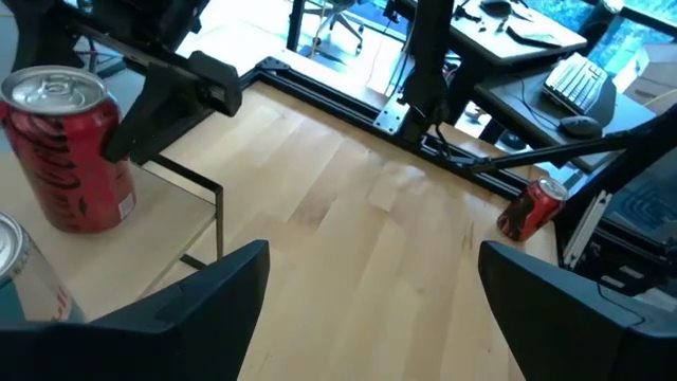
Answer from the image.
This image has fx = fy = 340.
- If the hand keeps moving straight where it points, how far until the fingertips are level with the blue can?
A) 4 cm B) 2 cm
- A)
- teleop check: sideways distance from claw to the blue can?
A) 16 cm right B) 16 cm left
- B)
